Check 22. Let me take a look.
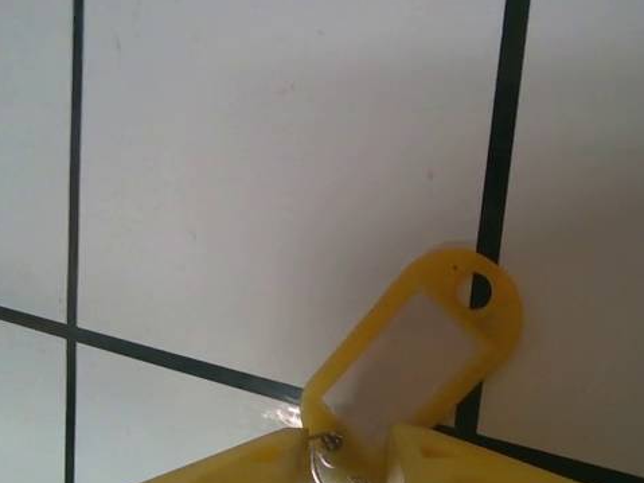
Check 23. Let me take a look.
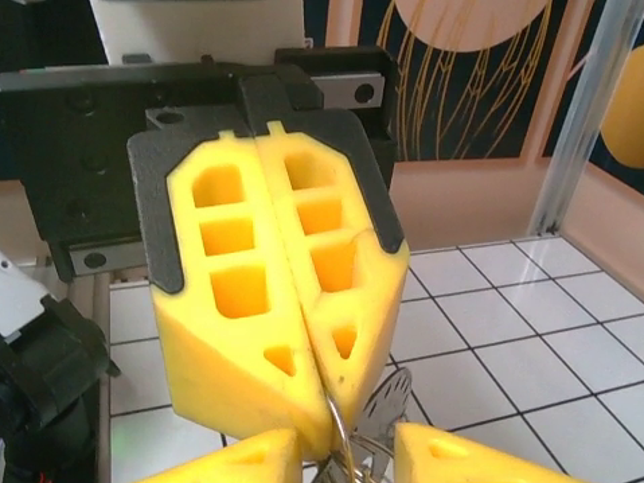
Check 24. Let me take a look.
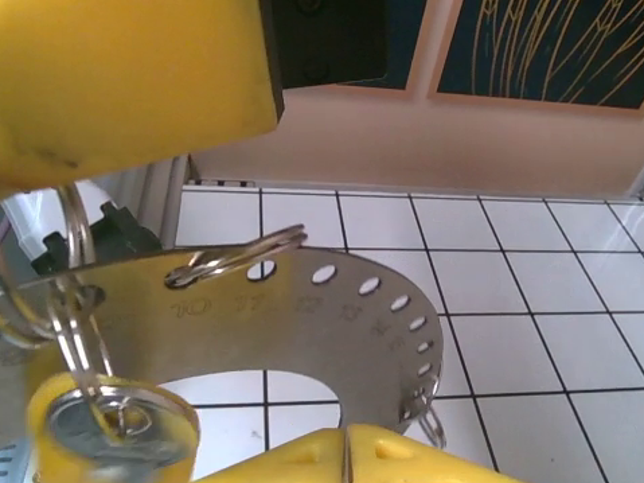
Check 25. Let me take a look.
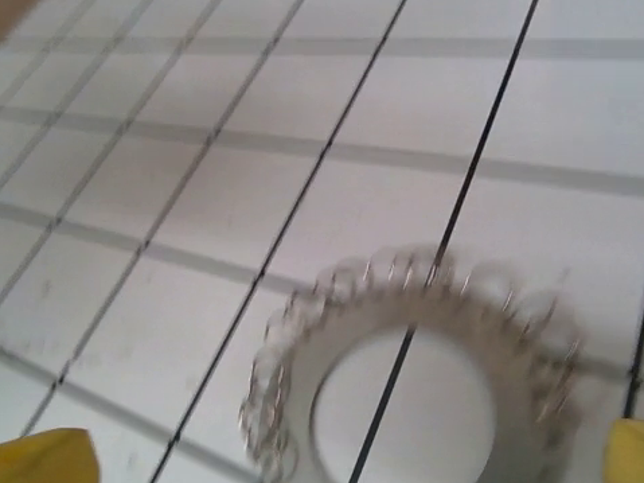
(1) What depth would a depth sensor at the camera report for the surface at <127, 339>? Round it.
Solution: 0.33 metres
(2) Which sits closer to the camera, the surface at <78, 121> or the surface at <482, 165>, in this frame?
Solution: the surface at <482, 165>
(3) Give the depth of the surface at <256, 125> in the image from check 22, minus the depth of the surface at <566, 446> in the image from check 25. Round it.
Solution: -0.10 metres
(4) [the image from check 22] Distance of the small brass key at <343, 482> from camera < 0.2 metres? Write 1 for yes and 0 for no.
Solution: 1
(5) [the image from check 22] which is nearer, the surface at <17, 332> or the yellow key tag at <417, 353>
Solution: the yellow key tag at <417, 353>
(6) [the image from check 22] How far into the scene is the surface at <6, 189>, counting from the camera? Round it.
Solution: 0.14 metres
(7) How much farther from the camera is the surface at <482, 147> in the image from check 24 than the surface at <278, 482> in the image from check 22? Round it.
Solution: 0.70 metres
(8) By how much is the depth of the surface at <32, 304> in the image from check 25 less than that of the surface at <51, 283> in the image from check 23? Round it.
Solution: 0.28 metres
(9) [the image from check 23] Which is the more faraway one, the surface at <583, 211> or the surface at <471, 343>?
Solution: the surface at <583, 211>
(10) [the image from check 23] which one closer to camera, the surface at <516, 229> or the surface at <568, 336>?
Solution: the surface at <568, 336>
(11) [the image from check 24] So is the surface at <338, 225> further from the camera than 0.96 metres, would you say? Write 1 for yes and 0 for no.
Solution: 0
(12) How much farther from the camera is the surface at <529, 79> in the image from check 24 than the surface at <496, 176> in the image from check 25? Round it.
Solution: 0.41 metres
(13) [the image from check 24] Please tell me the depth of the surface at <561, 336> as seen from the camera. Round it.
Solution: 0.57 metres
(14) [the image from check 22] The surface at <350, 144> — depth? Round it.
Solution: 0.10 metres
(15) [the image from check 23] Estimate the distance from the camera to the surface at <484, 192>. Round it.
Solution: 0.87 metres
